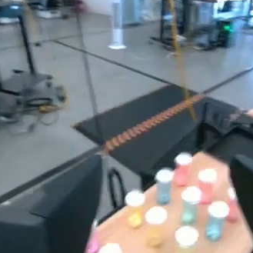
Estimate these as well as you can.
pixel (18, 197) → the bottles at (186, 204) length: 1.6 metres.
the bottles at (186, 204) range from camera: 0.4 metres.
est. distance pixel (126, 136) to pixel (176, 101): 0.9 metres.
estimated 3D distance, pixel (140, 104) to pixel (156, 94): 0.3 metres.
estimated depth of pixel (140, 104): 2.8 metres.
more distant of pixel (176, 101) / pixel (221, 59): Pixel (221, 59).
distant one of pixel (218, 8), pixel (126, 136): Pixel (218, 8).
